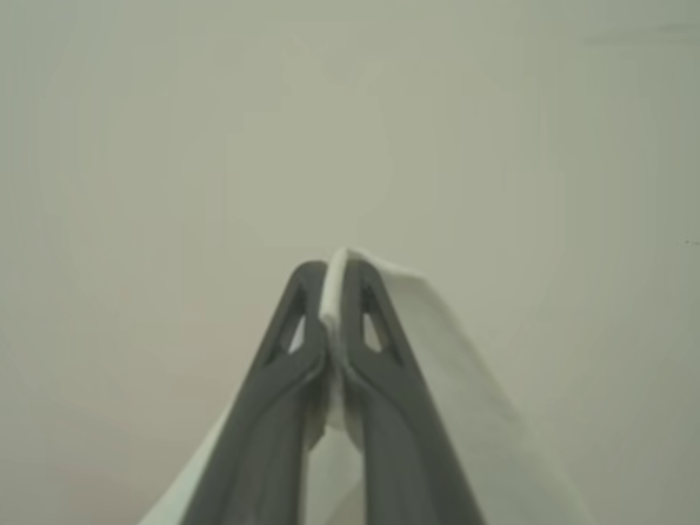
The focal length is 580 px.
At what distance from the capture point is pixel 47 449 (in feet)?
1.146

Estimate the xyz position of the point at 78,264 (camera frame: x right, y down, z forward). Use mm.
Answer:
(-191, 1, 407)

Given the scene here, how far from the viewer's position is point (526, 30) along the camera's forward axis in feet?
1.175

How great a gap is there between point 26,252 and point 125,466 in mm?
158

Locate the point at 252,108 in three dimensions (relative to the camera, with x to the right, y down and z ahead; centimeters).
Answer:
(-6.8, -10.6, 39.3)

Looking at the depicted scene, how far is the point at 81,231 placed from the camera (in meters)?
0.407

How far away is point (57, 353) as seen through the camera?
376 mm

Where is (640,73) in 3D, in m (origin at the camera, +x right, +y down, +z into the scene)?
(0.184, -0.120, 0.355)

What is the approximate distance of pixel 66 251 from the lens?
40.4 centimetres

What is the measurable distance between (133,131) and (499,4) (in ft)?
0.857

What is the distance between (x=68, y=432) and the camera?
35.9 cm

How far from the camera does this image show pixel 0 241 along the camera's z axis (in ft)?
1.288

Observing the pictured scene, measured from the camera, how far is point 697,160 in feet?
1.216

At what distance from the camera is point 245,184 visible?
40.7 cm

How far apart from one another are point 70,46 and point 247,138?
0.138 metres
